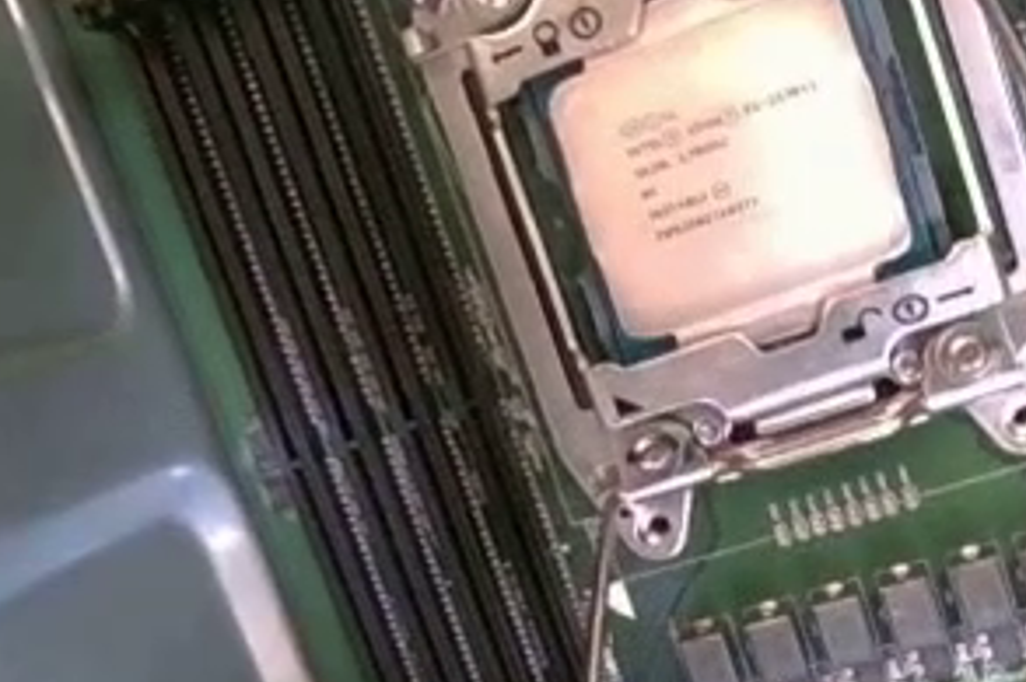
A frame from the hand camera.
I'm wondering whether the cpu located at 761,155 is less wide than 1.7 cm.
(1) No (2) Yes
(1) No
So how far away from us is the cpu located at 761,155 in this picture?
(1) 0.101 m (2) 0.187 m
(2) 0.187 m
